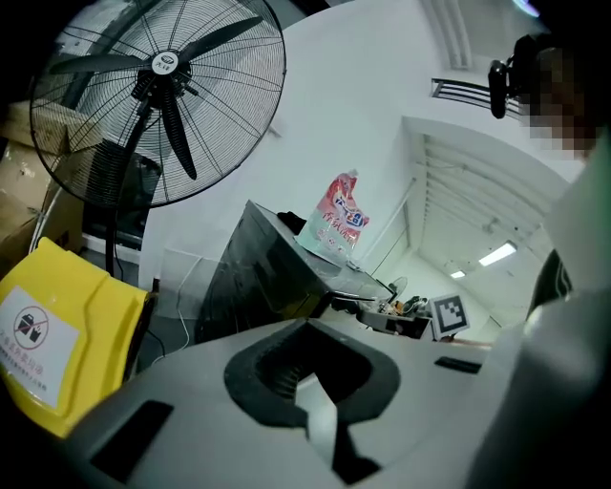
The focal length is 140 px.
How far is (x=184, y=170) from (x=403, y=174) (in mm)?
2263

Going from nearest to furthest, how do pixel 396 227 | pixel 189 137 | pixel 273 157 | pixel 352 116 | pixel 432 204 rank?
1. pixel 189 137
2. pixel 273 157
3. pixel 352 116
4. pixel 432 204
5. pixel 396 227

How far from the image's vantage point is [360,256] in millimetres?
2122

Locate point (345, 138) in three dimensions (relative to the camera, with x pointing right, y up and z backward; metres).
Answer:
(0.295, 0.777, -0.880)

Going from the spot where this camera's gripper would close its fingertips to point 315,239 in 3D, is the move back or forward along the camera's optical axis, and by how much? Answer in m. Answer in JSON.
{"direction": "forward", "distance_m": 0.224}

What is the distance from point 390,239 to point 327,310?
343.0cm

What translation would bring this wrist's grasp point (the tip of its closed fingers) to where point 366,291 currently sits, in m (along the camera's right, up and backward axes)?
(0.145, -0.059, -0.222)

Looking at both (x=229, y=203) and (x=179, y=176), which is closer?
(x=179, y=176)

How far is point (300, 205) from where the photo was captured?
39.21 inches

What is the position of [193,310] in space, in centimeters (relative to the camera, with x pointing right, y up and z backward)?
(-64.8, -37.8, -68.1)

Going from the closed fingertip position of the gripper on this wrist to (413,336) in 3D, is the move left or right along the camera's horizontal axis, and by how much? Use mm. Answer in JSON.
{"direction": "right", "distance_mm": 168}

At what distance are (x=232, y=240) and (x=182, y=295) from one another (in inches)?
18.11

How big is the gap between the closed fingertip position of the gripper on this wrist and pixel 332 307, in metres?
0.111

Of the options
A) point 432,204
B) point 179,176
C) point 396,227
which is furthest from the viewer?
point 396,227

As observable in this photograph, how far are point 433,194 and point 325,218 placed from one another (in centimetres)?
300.7

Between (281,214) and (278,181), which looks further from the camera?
(278,181)

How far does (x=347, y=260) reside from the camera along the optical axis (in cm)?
39.1

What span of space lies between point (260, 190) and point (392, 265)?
16.124ft

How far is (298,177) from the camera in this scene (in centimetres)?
86.6

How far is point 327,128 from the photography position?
774 millimetres

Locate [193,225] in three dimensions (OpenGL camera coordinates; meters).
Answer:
(-0.585, 0.109, -0.649)

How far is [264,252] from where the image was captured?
12.95 inches

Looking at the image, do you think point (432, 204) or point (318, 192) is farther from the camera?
point (432, 204)

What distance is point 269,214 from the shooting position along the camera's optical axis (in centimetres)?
49.0

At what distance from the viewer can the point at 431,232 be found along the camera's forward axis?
10.176 feet

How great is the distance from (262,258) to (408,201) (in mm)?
3169

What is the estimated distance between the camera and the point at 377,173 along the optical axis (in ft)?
4.246
